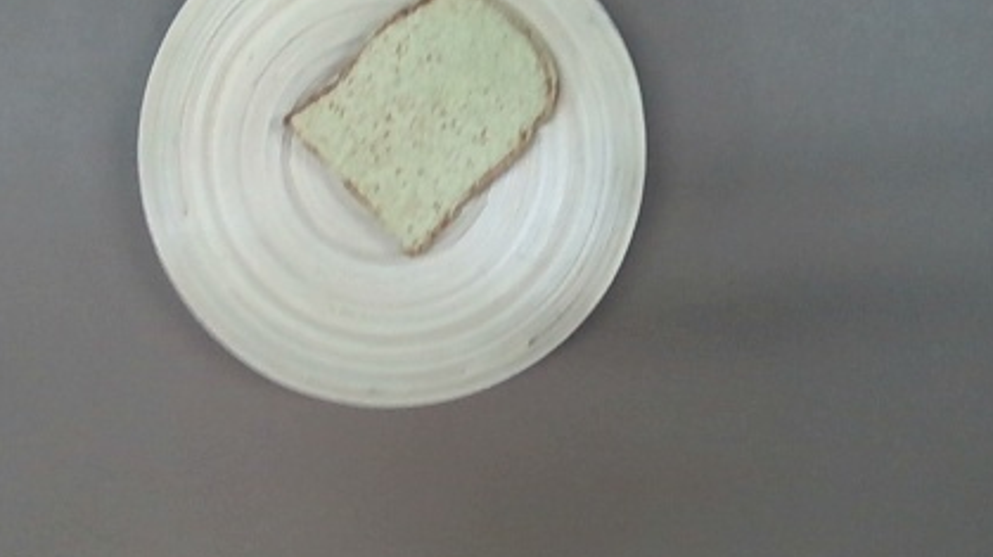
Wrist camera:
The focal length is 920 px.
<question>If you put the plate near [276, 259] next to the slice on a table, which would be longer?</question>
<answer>The plate.</answer>
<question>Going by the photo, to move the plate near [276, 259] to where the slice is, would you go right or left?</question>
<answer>Right.</answer>
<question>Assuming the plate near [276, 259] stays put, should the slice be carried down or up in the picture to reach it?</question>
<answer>Down.</answer>
